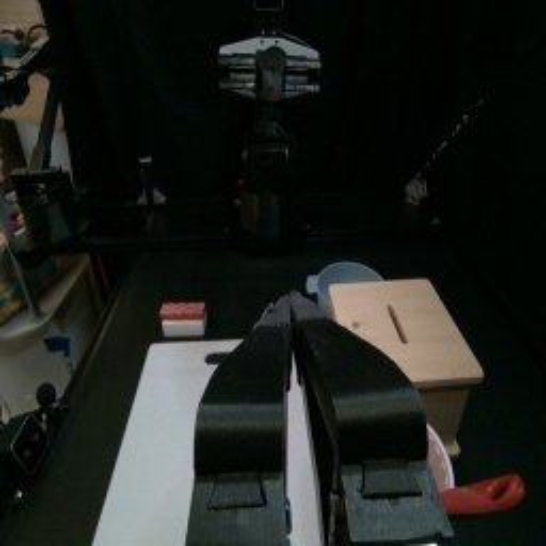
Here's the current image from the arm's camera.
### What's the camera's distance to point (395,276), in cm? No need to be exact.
65 centimetres

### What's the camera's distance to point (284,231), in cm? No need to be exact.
70 centimetres

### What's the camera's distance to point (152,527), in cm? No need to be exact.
35 centimetres

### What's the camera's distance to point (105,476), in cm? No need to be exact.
38 centimetres

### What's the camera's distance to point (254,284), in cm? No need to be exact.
64 centimetres

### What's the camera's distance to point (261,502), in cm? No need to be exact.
7 centimetres

